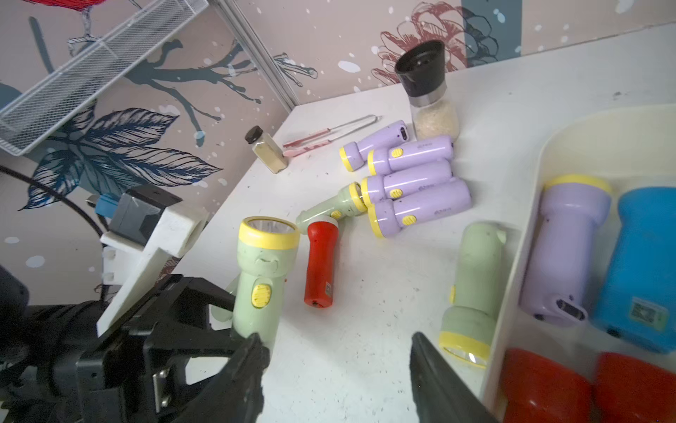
Measured left/right from the fingertips, the lilac flashlight @ x=442, y=200 sits 12 centimeters right.
The remaining forward travel before the fingers are even with the lilac flashlight @ x=442, y=200 is 20 centimeters.
Looking down the gripper's axis, the fingertips are behind the pale green torch @ x=468, y=322 by 7 centimeters.
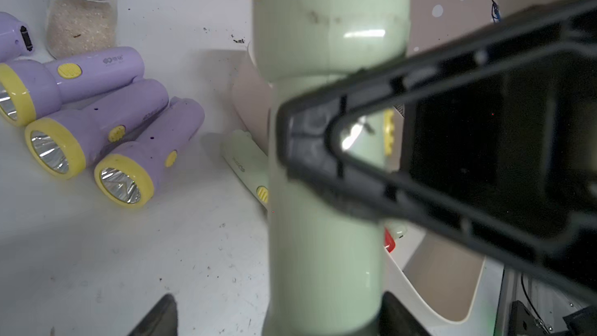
Measured left/right from the fingertips, the lilac flashlight @ x=129, y=174 sits 11 centimeters left.
The remaining forward travel before the fingers are even with the lilac flashlight @ x=129, y=174 is 11 centimeters.
